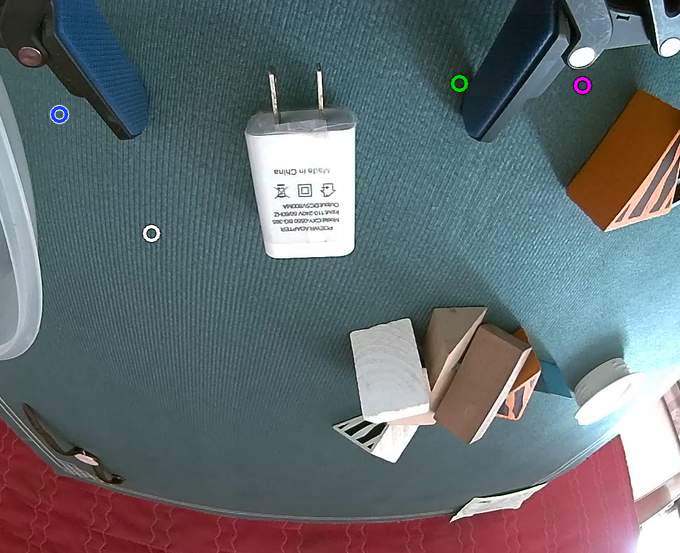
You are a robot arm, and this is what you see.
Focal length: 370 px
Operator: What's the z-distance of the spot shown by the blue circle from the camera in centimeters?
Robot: 9.3 cm
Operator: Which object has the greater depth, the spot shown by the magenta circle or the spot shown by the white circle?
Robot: The spot shown by the white circle
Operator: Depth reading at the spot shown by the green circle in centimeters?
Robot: 10.0 cm
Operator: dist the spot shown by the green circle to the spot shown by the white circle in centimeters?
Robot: 12.2 cm
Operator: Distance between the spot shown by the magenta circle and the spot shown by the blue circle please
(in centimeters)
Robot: 18.5 cm
